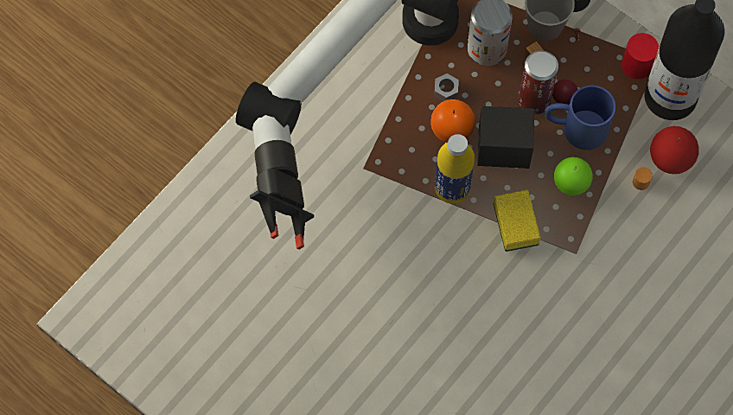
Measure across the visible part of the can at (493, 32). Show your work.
Physical span: about 6.3 cm
Edge pixels: (470, 30), (508, 34)
Apparent span = sqrt((508 - 470)^2 + (34 - 30)^2) = 38 px
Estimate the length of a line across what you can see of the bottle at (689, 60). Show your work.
Physical span: about 8.5 cm
Edge pixels: (659, 48), (710, 68)
Apparent span = sqrt((710 - 659)^2 + (68 - 48)^2) = 55 px
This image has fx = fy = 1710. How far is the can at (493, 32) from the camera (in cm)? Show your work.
Distance = focal length * physical span / apparent span = 1710 * 6.3 / 38 = 283.5 cm
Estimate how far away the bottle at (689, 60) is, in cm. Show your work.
Distance = focal length * physical span / apparent span = 1710 * 8.5 / 55 = 264.3 cm
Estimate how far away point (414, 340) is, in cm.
266.3
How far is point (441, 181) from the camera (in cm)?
268.5
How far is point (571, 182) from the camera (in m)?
2.707
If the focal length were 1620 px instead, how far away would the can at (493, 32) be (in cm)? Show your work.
Distance = focal length * physical span / apparent span = 1620 * 6.3 / 38 = 268.6 cm
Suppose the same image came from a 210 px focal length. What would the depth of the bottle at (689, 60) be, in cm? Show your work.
Distance = focal length * physical span / apparent span = 210 * 8.5 / 55 = 32.5 cm
